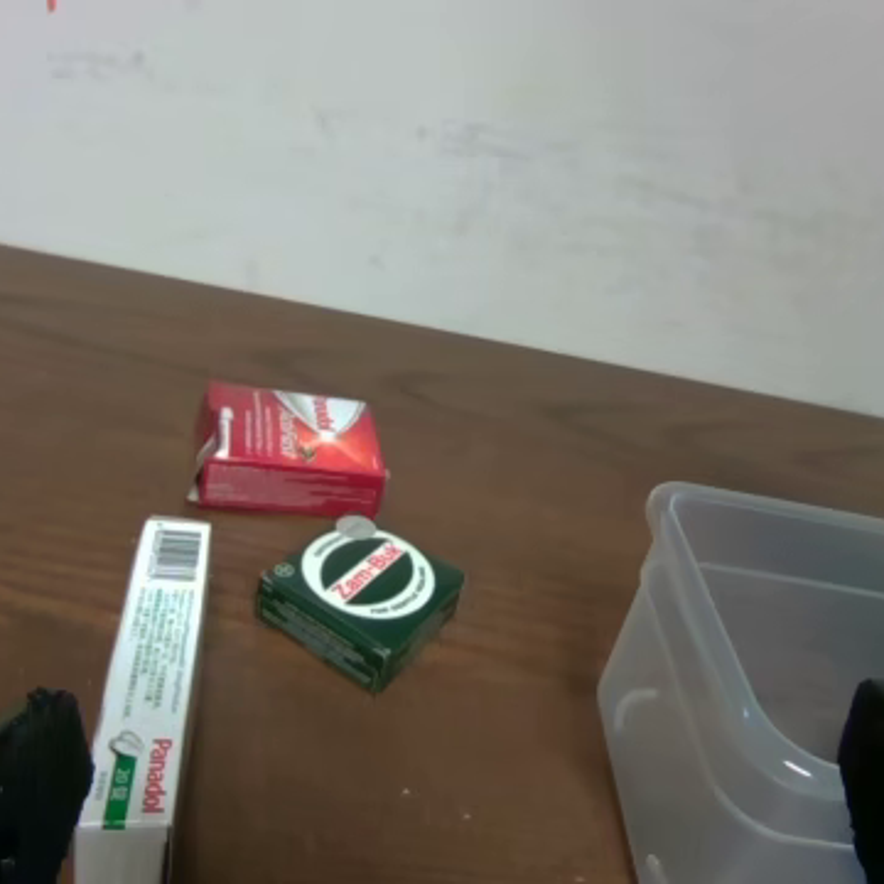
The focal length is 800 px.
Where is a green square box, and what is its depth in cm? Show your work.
Position in the image: (362, 597)
Edge pixels: (297, 555), (427, 639)
Apparent size = sqrt((427 - 297)^2 + (639 - 555)^2) = 155 px
Physical size ≈ 6.4 cm
Distance = focal length * physical size / apparent size = 800 * 6.4 / 155 = 33.0 cm
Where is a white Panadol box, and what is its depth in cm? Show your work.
Position in the image: (146, 713)
Edge pixels: (104, 697), (189, 709)
Apparent size = sqrt((189 - 104)^2 + (709 - 697)^2) = 86 px
Physical size ≈ 2.4 cm
Distance = focal length * physical size / apparent size = 800 * 2.4 / 86 = 22.3 cm
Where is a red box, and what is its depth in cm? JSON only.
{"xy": [288, 448], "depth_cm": 38.5}
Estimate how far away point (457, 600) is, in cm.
37.2
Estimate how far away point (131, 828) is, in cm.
19.5
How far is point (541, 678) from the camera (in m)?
0.342
